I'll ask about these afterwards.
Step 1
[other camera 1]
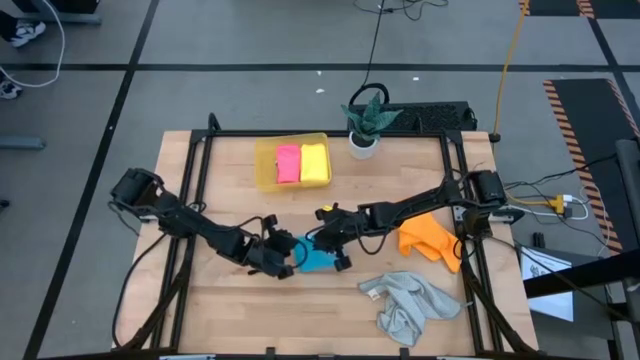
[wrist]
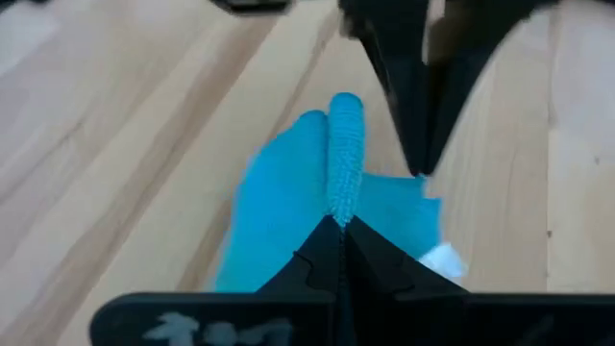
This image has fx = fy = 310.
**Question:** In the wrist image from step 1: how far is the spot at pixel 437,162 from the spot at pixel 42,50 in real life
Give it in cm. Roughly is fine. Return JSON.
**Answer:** {"value_cm": 27}

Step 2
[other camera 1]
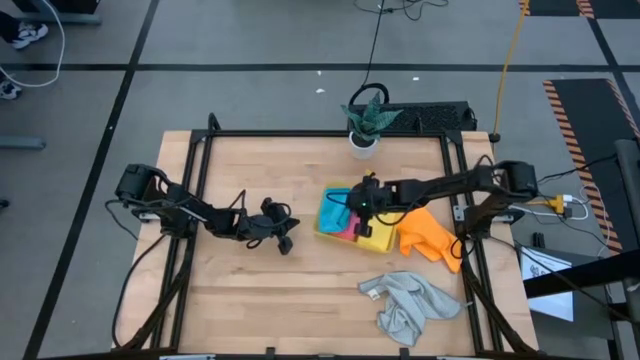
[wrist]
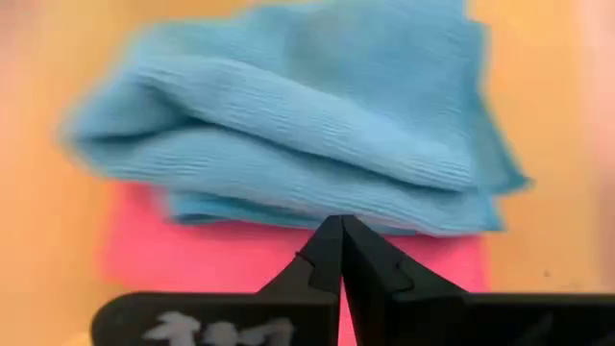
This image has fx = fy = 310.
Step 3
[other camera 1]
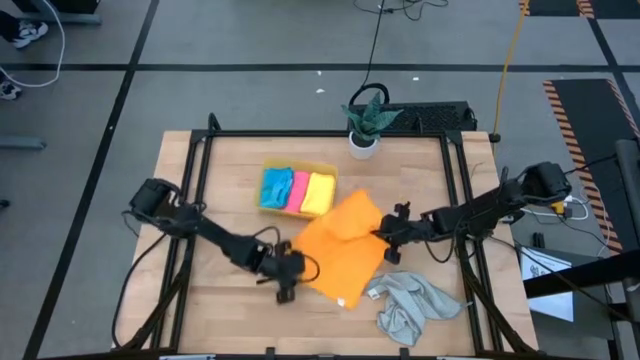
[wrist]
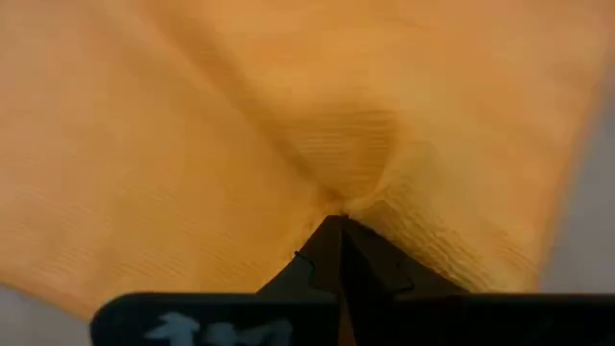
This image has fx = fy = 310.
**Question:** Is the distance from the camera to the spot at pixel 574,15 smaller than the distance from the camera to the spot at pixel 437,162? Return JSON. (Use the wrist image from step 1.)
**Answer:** {"value": false}

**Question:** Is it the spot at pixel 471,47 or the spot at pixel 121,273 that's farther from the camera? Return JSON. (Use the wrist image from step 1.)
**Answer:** {"value": "spot at pixel 121,273"}

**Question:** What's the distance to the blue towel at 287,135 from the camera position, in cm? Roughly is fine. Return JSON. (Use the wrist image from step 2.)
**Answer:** {"value_cm": 12}

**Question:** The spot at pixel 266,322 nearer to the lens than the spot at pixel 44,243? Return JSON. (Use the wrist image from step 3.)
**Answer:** {"value": true}

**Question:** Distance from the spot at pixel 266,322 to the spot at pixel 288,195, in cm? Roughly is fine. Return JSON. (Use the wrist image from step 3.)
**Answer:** {"value_cm": 8}

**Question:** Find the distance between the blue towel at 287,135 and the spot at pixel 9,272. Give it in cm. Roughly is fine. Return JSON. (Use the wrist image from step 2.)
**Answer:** {"value_cm": 14}

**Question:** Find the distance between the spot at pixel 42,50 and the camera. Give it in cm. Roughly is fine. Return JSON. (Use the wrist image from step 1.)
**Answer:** {"value_cm": 22}

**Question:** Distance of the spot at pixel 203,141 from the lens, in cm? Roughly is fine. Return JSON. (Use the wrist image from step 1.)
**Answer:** {"value_cm": 20}

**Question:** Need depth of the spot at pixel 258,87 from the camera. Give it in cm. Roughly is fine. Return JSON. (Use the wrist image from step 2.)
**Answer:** {"value_cm": 12}

